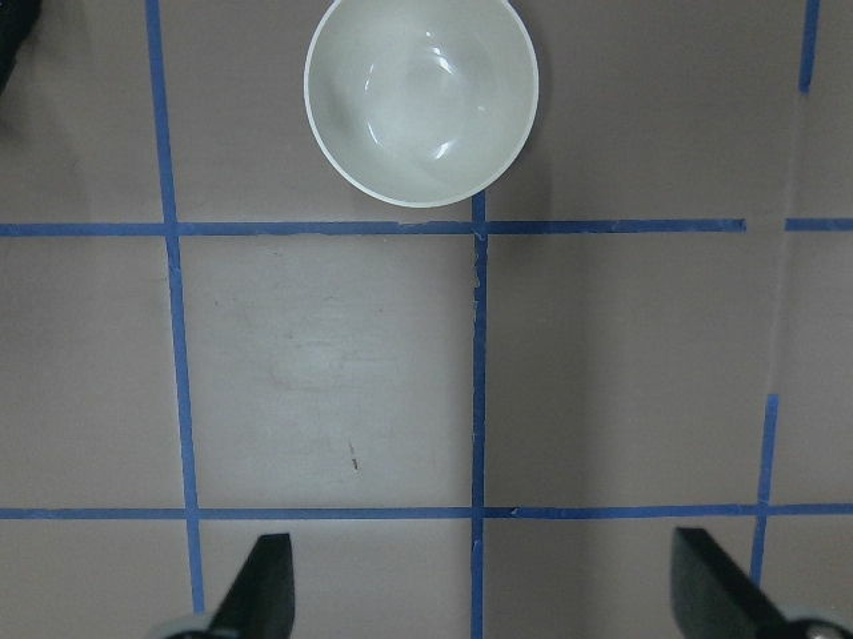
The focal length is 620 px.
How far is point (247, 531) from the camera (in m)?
0.548
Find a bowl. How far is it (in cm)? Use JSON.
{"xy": [421, 87], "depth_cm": 46.5}
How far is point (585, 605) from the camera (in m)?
0.572
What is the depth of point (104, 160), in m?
0.475
